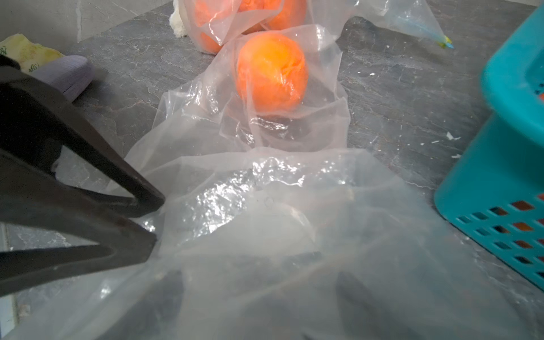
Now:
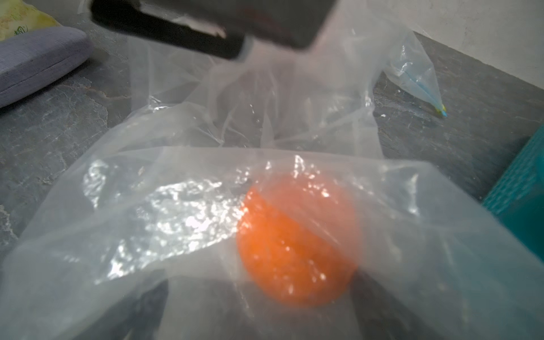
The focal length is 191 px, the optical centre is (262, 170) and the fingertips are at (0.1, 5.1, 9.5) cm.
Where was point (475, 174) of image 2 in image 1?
[473, 112]
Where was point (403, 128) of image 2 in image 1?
[393, 82]
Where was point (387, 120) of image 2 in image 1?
[376, 78]
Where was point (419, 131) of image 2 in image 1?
[410, 82]
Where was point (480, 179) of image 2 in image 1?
[478, 116]
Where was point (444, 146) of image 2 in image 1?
[438, 92]
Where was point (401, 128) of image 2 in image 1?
[391, 83]
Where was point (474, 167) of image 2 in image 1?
[471, 106]
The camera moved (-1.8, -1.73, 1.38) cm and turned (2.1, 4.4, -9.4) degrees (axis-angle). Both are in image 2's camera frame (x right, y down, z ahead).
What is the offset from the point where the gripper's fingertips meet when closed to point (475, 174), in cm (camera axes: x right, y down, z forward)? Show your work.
In image 1: (473, 112)
Lens distortion: small
Without the rotation = (473, 112) rotated by (-2.1, -4.4, 9.4) degrees = (447, 155)
Disparity in x = 447 - 475 = -28 px
Pixels from centre = 447 - 262 = 185 px
Depth = (focal length * move right - pixels from centre * move ahead) / disparity = (191 * (-1.8) - 185 * 1.38) / (-28) = (-343.8 - 255.3) / (-28) = -599.1 / (-28) = 21.4 cm
Right of the camera = (x - centre x) * depth / focal length = (475 - 262) * 21.4 / 191 = 23.9 cm
Down from the camera = (y - centre y) * depth / focal length = (174 - 170) * 21.4 / 191 = 0.4 cm
From the fingertips = (right, down, depth) - fingertips = (23.9, 0.4, 21.4) - (0.1, 5.1, 9.5) = (23.8, -4.7, 11.9) cm
If I closed now, would that point be between the fingertips? no
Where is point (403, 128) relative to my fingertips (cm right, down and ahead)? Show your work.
In image 1: (393, 82)
Lens distortion: small
Without the rotation = (393, 82) rotated by (-2.1, -4.4, 9.4) degrees = (382, 114)
Disparity in x = 382 - 403 = -21 px
Pixels from centre = 382 - 262 = 120 px
Depth = (focal length * move right - pixels from centre * move ahead) / disparity = (191 * (-1.8) - 120 * 1.38) / (-21) = (-343.8 - 165.6) / (-21) = -509.4 / (-21) = 24.3 cm
Right of the camera: about 18.0 cm
Down from the camera: about -5.0 cm
From the fingertips = (right, down, depth) - fingertips = (18.0, -5.0, 24.3) - (0.1, 5.1, 9.5) = (17.9, -10.1, 14.8) cm
If I closed now, would that point be between the fingertips? no
